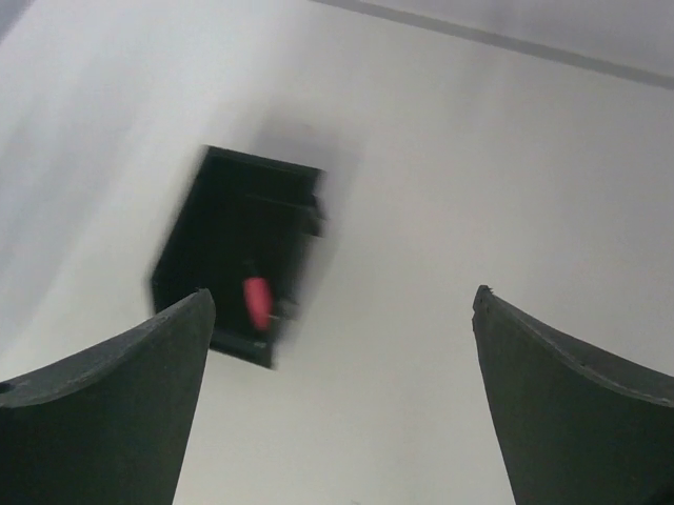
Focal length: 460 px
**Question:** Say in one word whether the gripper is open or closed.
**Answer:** Open

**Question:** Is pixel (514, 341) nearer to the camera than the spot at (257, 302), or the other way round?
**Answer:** pixel (514, 341)

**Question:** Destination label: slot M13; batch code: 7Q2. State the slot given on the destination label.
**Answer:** Slot M13

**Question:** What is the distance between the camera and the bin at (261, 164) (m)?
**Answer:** 0.414 m

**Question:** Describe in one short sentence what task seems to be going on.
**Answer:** The gripper seems to be approaching a dark container on a pale surface, perhaps to pick something up.

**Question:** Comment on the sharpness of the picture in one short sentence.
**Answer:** The image is blurry, with soft edges across the scene.

